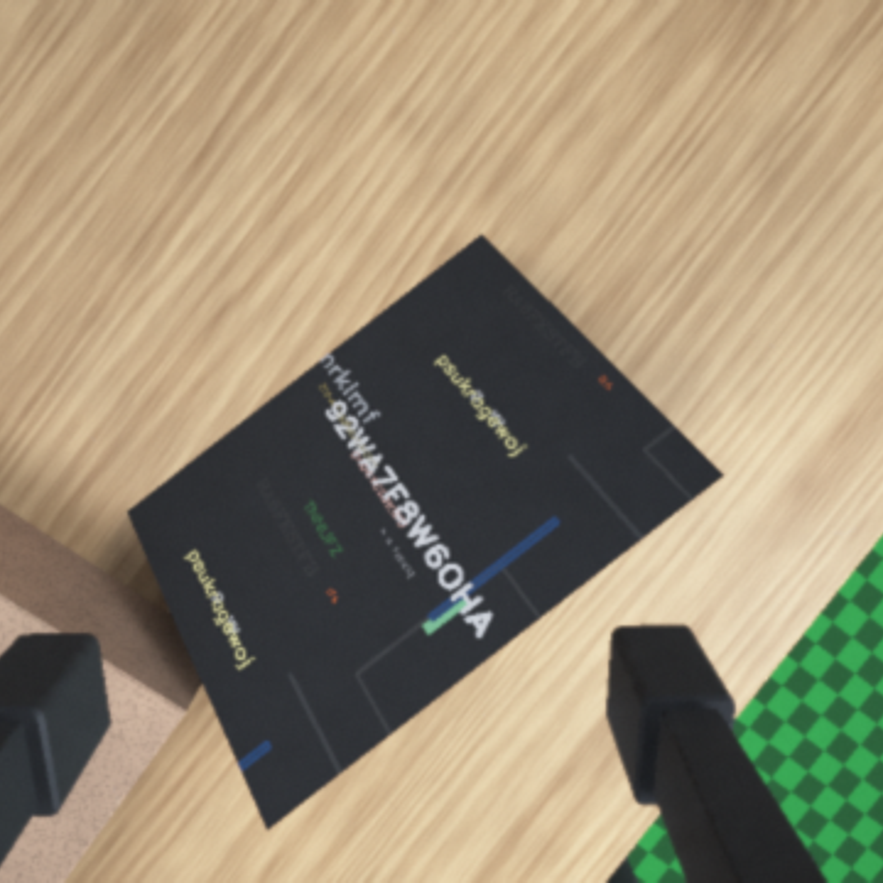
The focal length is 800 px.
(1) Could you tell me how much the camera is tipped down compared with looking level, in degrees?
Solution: 82
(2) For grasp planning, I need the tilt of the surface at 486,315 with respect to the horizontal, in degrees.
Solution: 39
